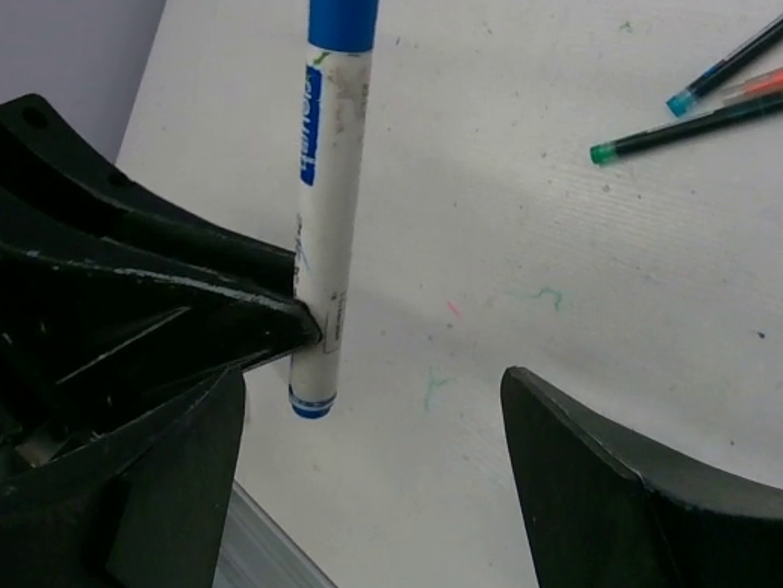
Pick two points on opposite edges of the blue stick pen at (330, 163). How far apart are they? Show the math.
True size ≈ 1.3 cm
Edges: (301, 160), (358, 166)
Size in the image = √((358 − 301)² + (166 − 160)²) = 57 px
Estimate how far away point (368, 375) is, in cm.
39.1
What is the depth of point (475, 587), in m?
0.323
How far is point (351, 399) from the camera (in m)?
0.397
